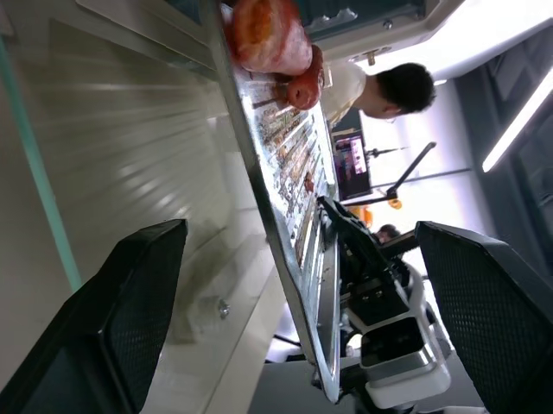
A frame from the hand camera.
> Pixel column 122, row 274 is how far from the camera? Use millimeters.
65
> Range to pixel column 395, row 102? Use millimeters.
1127
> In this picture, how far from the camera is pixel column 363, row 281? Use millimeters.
256
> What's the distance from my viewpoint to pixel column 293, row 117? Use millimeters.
219
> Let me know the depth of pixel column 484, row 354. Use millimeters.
69
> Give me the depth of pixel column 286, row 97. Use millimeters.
202
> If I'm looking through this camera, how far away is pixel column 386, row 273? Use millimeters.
246
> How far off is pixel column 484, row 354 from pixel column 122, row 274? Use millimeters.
75
